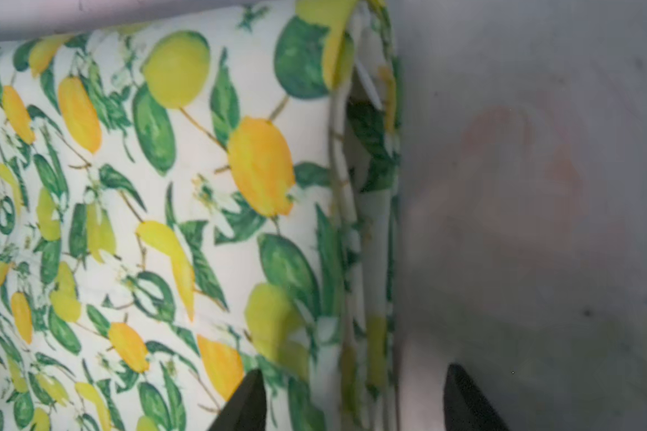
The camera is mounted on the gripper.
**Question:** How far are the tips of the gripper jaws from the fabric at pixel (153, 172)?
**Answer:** The fingertips are 7.6 cm from the fabric at pixel (153, 172).

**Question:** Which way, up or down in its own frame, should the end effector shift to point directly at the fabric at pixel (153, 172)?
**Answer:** In the gripper's frame, the vertical direction toward the fabric at pixel (153, 172) is up.

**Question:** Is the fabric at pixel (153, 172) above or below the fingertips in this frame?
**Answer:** In the frame, the fabric at pixel (153, 172) is above the fingertips.

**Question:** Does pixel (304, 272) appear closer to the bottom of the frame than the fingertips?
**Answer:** No.

